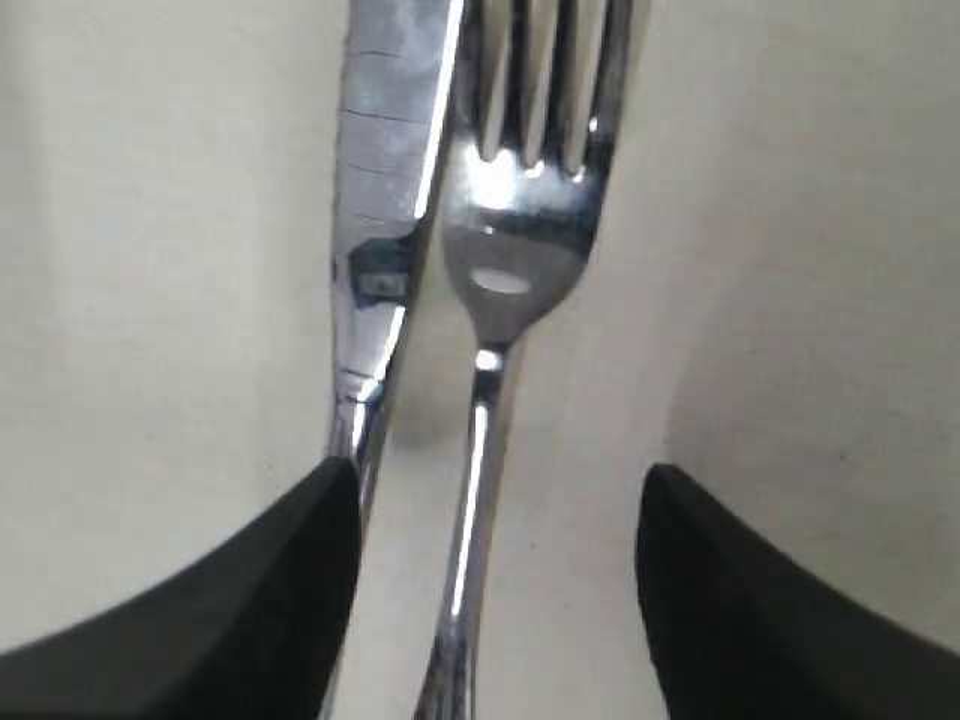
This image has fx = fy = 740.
The alignment correction needed for the fork at pixel (x=537, y=86) in the tool frame is 0.008 m to the right and 0.069 m up.
The forward offset of the fork at pixel (x=537, y=86) from the gripper's fingertips along the gripper's axis is 0.017 m.
